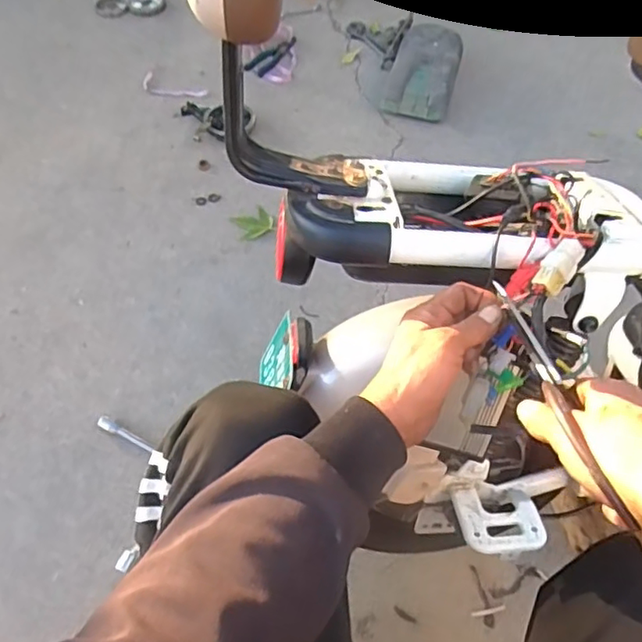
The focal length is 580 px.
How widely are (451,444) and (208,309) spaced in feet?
2.234

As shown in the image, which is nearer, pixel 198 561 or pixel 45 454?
pixel 198 561

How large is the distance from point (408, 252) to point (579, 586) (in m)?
0.350

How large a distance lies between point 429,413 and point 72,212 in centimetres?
110.9

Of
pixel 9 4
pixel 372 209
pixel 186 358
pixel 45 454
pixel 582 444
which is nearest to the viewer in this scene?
pixel 582 444

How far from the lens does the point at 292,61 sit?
1566 millimetres

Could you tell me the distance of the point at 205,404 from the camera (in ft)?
1.449

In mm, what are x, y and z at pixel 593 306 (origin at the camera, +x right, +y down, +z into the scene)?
(237, -13, 502)

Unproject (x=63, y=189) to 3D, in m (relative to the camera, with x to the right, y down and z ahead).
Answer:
(-0.588, -0.300, 1.317)

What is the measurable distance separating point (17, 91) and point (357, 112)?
92.5 cm

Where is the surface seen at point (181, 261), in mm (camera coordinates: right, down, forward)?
(-290, -124, 1201)

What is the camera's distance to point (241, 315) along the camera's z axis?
1111 millimetres

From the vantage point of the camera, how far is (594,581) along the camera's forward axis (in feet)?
1.716

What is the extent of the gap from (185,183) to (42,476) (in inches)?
27.54

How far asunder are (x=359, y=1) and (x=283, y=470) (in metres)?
1.681

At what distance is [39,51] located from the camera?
1.666 metres

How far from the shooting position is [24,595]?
0.817 m

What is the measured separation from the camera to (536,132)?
1.430 meters

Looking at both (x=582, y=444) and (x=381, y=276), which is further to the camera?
(x=381, y=276)

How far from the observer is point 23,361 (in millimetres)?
1062

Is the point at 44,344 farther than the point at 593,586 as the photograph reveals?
Yes

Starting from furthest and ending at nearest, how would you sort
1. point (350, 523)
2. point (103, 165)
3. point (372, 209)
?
point (103, 165) → point (372, 209) → point (350, 523)

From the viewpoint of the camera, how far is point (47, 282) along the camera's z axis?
45.49 inches
